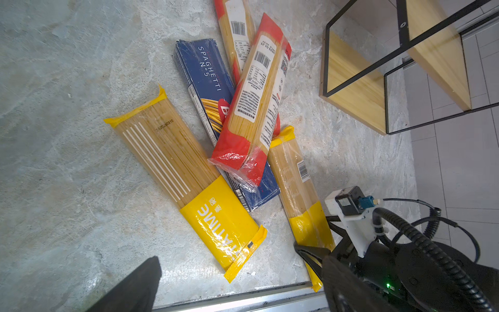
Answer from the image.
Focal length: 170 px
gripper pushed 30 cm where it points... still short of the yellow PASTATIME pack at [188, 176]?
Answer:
No.
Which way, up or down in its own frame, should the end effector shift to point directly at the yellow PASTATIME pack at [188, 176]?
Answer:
down
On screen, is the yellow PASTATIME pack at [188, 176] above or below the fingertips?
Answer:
Above.
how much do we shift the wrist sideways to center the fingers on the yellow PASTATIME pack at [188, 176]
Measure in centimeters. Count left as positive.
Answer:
8
